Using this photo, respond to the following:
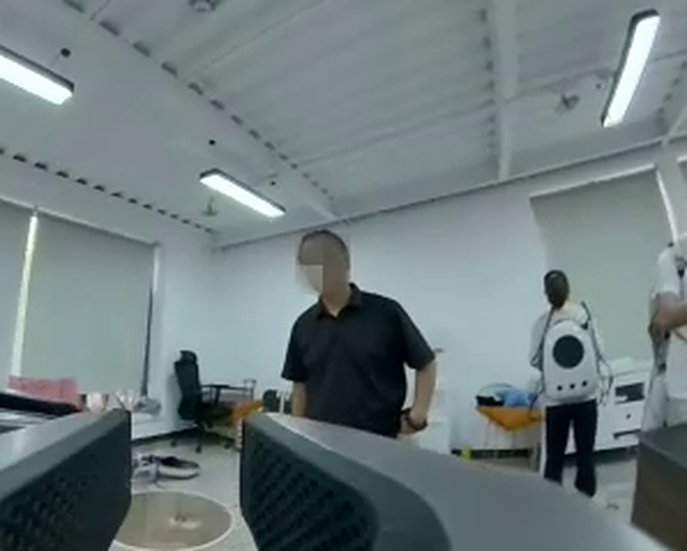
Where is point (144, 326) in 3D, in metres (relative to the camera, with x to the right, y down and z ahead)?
(-2.282, 0.657, 3.616)

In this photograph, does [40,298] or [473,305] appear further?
[473,305]

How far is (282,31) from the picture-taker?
1658 millimetres

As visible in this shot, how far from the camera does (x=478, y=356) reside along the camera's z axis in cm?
361.0

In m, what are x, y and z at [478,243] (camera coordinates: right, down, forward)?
(1.405, -0.313, 3.809)

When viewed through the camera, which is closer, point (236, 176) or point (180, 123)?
point (180, 123)

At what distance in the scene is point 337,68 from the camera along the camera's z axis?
6.724 feet

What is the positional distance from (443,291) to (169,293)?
3112mm

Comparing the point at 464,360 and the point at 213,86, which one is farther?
the point at 464,360

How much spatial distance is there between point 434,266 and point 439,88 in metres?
1.912

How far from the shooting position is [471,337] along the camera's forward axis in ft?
12.035

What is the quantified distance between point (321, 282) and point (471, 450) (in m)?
3.019

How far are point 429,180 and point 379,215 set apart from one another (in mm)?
685

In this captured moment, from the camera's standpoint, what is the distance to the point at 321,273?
1.321m

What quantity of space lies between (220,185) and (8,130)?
1833mm

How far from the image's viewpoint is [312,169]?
332.5 cm

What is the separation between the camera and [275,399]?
4.088 metres

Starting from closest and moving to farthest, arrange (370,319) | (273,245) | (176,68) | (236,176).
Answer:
(370,319) → (176,68) → (236,176) → (273,245)

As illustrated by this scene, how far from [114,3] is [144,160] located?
1664 mm

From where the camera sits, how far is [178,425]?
12.313 feet

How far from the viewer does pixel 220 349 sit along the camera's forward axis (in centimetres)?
449.1

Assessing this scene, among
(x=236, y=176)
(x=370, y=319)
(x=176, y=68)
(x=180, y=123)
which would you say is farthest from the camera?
(x=236, y=176)

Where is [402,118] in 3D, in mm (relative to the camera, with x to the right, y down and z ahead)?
(515, -1197, 2714)
